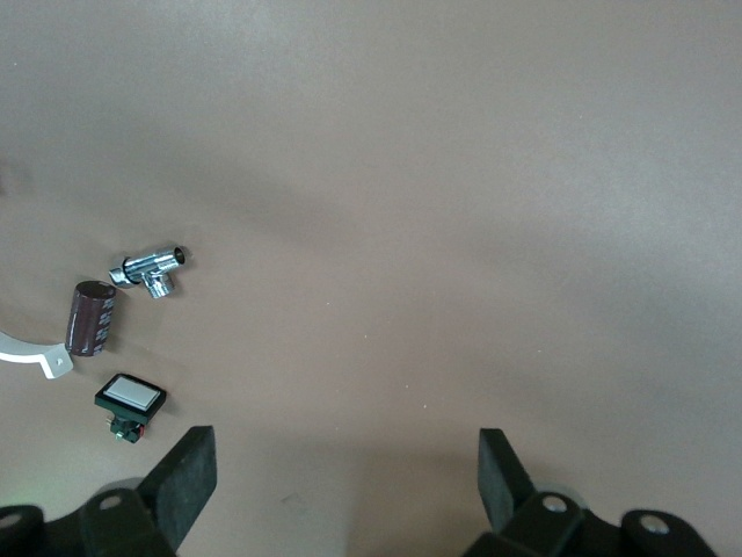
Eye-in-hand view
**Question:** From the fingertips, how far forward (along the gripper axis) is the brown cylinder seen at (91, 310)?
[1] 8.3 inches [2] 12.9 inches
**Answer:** [1] 8.3 inches

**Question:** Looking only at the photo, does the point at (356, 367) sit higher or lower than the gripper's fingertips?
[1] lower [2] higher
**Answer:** [2] higher

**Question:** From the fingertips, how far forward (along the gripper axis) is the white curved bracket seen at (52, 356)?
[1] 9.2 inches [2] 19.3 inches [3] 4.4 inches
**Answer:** [1] 9.2 inches

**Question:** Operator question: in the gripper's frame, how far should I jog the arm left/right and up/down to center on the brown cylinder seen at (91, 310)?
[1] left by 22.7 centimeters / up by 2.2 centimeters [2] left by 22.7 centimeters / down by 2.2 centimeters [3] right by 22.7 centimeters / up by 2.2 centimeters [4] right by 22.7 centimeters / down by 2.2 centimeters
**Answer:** [1] left by 22.7 centimeters / up by 2.2 centimeters

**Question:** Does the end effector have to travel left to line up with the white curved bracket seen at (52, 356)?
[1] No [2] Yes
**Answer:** [2] Yes

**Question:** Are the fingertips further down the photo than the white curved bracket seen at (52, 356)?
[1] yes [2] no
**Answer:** [1] yes

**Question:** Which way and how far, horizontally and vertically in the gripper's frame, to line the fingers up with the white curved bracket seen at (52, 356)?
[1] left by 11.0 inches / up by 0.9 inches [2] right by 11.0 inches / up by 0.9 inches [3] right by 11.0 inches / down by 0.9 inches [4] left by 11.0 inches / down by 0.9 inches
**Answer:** [4] left by 11.0 inches / down by 0.9 inches

